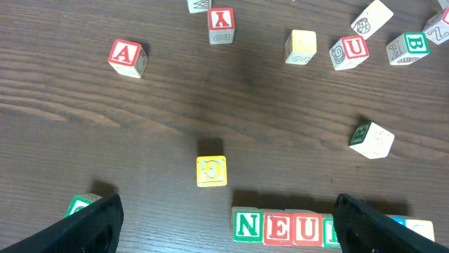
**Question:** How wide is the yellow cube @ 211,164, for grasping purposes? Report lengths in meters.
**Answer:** roughly 0.029 m

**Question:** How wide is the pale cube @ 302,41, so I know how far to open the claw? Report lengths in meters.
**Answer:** roughly 0.037 m

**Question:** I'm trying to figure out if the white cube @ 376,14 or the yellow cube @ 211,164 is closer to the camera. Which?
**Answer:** the yellow cube

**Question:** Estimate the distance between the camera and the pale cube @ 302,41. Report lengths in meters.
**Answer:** roughly 0.274 m

